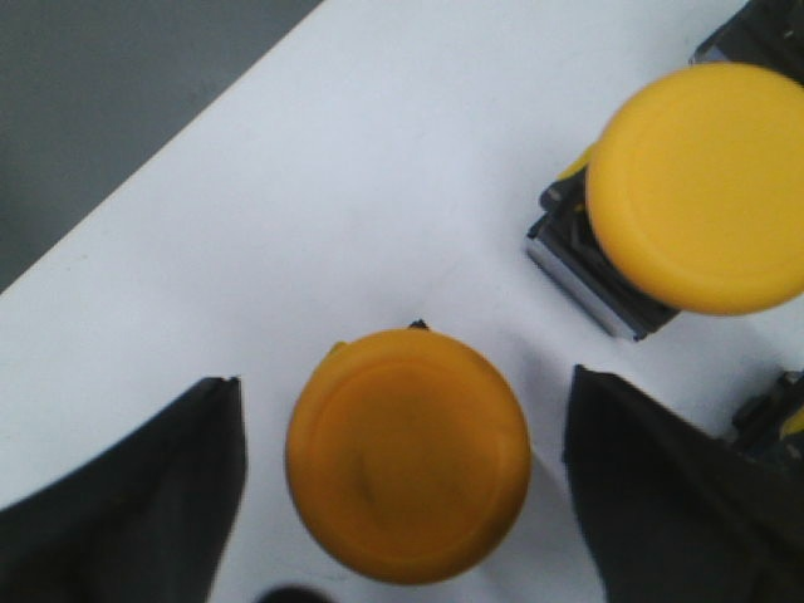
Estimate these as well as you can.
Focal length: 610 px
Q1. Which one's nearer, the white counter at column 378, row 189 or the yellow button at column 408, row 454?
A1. The yellow button

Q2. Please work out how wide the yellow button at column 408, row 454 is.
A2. Roughly 3.8 centimetres

